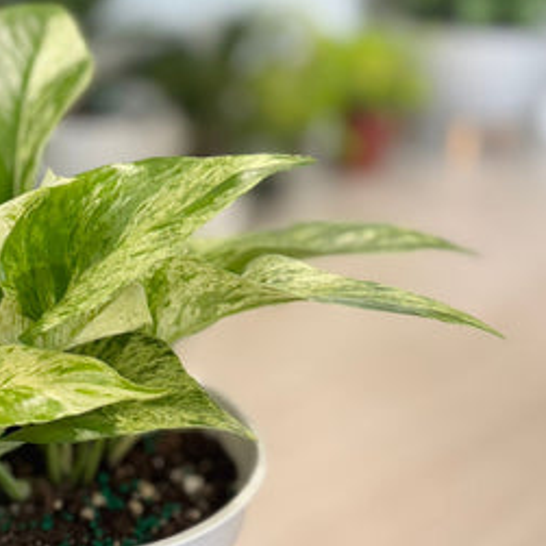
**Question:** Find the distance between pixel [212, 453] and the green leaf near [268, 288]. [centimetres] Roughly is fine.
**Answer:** 15 centimetres

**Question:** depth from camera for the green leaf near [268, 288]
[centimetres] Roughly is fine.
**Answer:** 61 centimetres

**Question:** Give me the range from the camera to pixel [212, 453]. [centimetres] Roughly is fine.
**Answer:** 74 centimetres

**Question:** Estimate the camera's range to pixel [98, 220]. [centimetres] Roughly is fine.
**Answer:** 61 centimetres

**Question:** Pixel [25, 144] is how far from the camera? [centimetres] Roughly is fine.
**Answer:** 69 centimetres

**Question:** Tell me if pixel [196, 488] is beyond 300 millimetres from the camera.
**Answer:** yep

